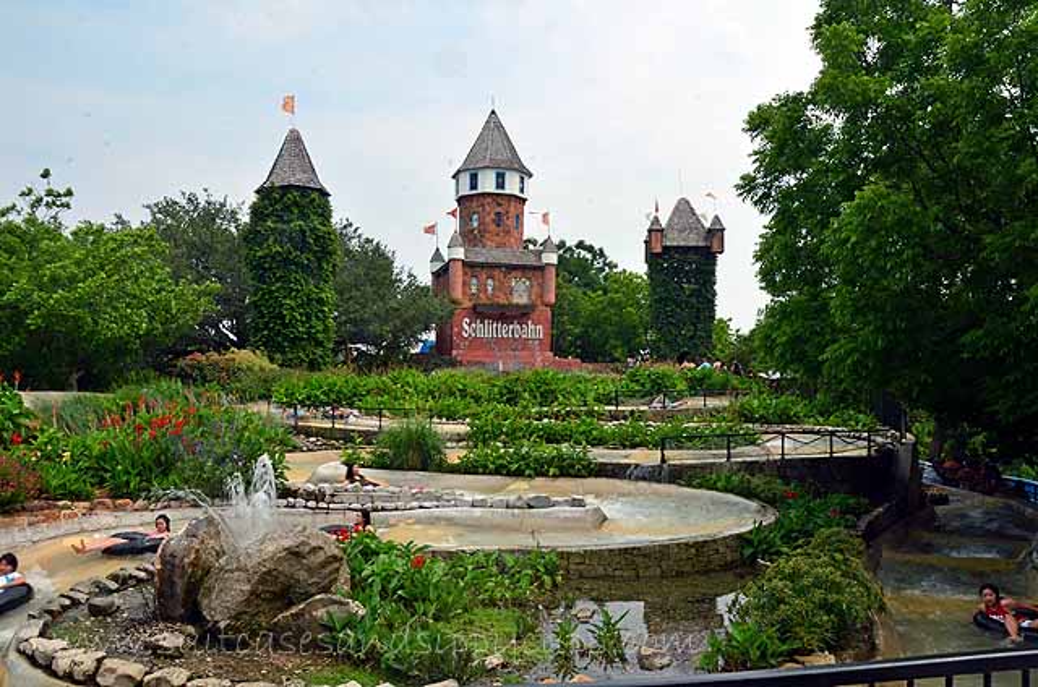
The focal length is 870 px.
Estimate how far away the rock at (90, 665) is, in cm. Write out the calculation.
Edges: (93, 650), (77, 682)
Real span ≈ 23.8 cm
Span in the image = √((93 − 77)² + (682 − 650)²) = 36 px
Depth = focal length × real span ÷ span in the image = 870 × 23.8 ÷ 36 = 575.2 cm
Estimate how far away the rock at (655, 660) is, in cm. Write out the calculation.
Edges: (636, 657), (673, 661)
Real span ≈ 31.2 cm
Span in the image = √((673 − 636)² + (661 − 657)²) = 37 px
Depth = focal length × real span ÷ span in the image = 870 × 31.2 ÷ 37 = 733.6 cm
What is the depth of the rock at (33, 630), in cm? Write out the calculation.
Edges: (41, 617), (18, 644)
Real span ≈ 26.4 cm
Span in the image = √((41 − 18)² + (644 − 617)²) = 35 px
Depth = focal length × real span ÷ span in the image = 870 × 26.4 ÷ 35 = 656.2 cm
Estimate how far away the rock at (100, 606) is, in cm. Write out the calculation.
Edges: (86, 607), (118, 605)
Real span ≈ 27.2 cm
Span in the image = √((118 − 86)² + (607 − 605)²) = 32 px
Depth = focal length × real span ÷ span in the image = 870 × 27.2 ÷ 32 = 739.5 cm
